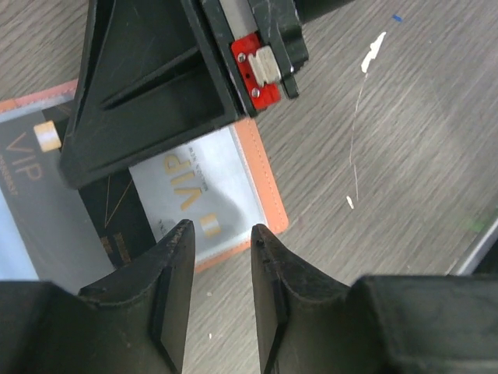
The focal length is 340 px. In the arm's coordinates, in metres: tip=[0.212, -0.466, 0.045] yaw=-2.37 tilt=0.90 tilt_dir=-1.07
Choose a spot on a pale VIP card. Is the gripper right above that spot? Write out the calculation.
Pale VIP card: at (194, 183)
Where the gripper would land: (209, 224)
Gap right in the image ≈ -0.008 m
Gap up in the image ≈ 0.020 m
Image right, in the arm's axes = (cos(yaw), sin(yaw)) = (cos(-2.37), sin(-2.37)) = (-0.717, -0.697)
Image up, in the arm's axes = (-sin(yaw), cos(yaw)) = (0.697, -0.717)
Move = gap right * image right + gap up * image up = -0.008 * (-0.717, -0.697) + 0.020 * (0.697, -0.717) = (0.020, -0.009) m
New position = tip + move = (0.212, -0.466) + (0.020, -0.009) = (0.232, -0.475) m
Length of the move = sqrt(0.020^2 + (-0.009)^2) = 0.022 m
Lined up (within 0.02 m)? 0.022 >= 0.02, so no
